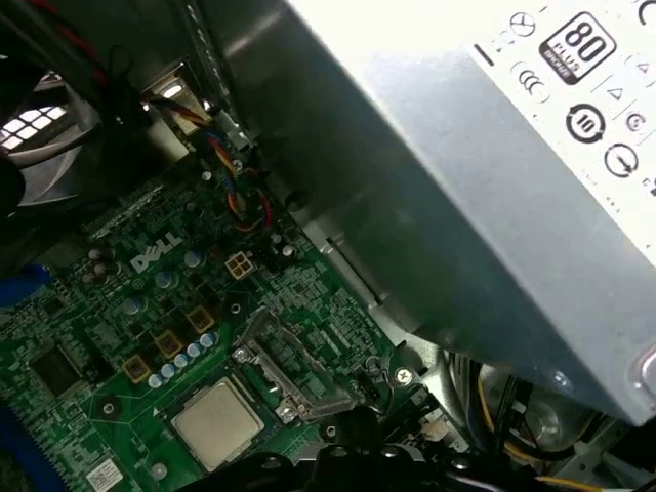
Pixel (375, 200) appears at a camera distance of 10 centimetres.
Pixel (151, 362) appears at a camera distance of 19 centimetres.
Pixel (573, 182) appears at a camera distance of 6 centimetres.
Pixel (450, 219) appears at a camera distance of 7 centimetres.
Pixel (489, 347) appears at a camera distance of 10 centimetres.
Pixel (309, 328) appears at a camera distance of 20 centimetres.
